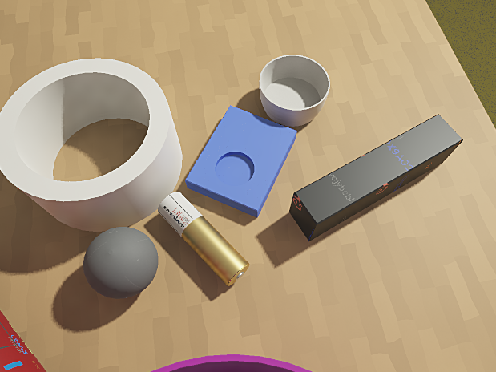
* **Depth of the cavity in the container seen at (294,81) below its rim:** 20 mm
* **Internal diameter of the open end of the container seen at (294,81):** 48 mm
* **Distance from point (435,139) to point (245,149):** 123 mm
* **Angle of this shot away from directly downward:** 26°
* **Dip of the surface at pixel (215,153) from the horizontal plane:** 0°
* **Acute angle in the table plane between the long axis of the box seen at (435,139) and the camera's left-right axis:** 30°
